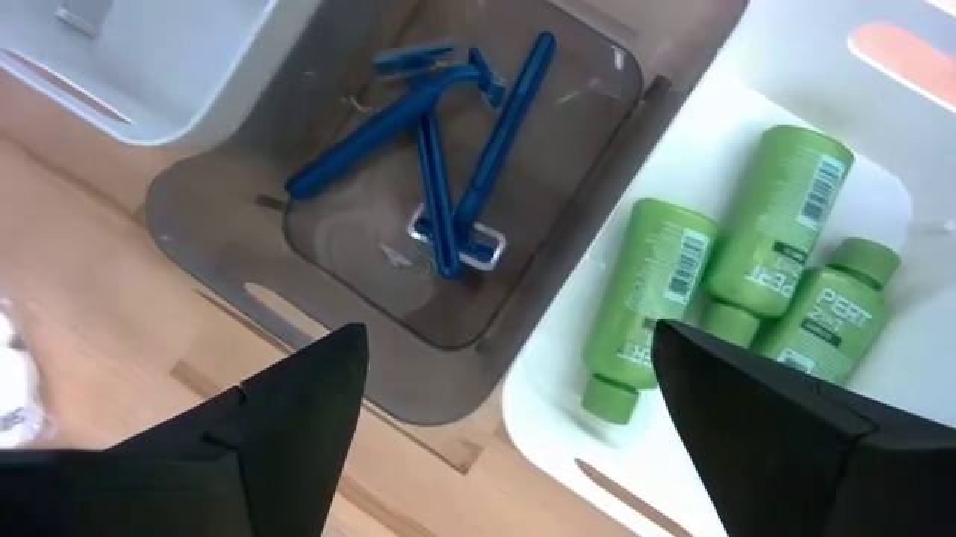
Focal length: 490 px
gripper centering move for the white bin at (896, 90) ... right by 15.2 centimeters and up by 5.4 centimeters
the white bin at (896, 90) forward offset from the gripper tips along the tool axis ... 10.3 centimeters
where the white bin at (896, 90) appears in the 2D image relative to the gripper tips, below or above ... above
